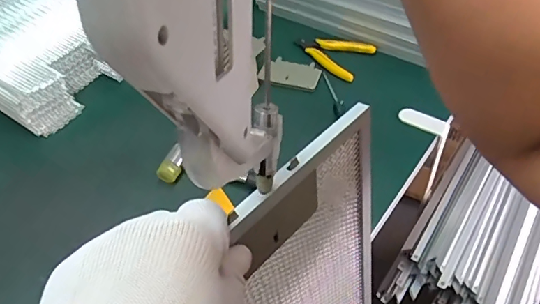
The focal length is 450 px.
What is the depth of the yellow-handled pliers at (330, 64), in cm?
67.1
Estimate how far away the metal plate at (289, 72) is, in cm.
65.6
